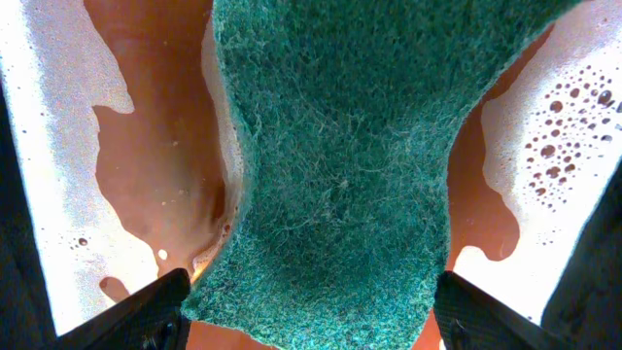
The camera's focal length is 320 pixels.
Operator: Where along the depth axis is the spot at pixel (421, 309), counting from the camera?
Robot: ~3.5 inches
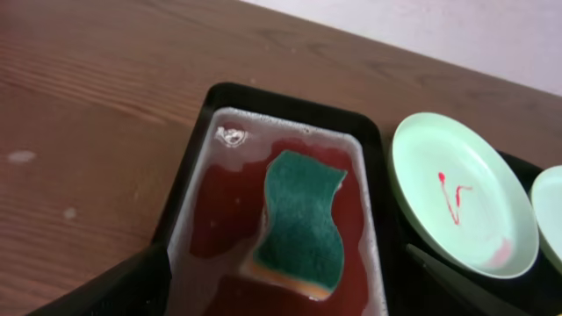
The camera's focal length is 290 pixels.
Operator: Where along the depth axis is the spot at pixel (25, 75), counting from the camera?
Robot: ~11.5 inches
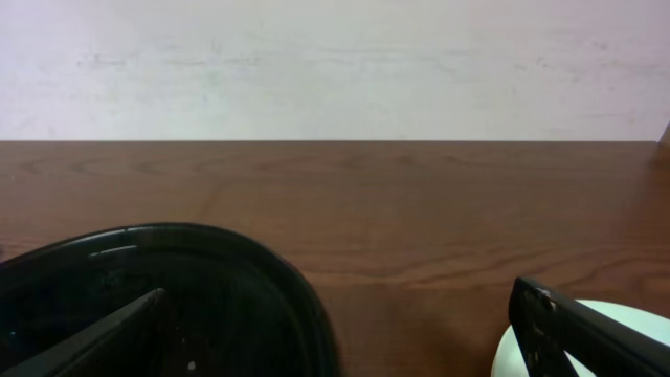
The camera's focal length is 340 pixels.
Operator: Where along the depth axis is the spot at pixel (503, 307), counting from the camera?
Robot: ~11.8 inches
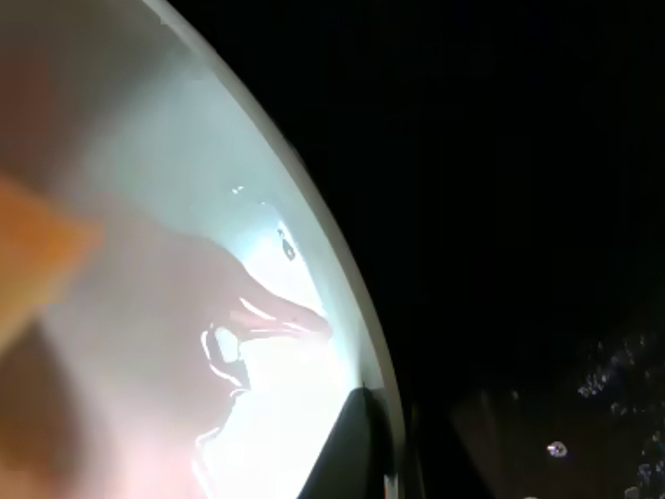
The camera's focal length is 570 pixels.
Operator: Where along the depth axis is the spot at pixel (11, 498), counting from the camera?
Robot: ~5.3 inches
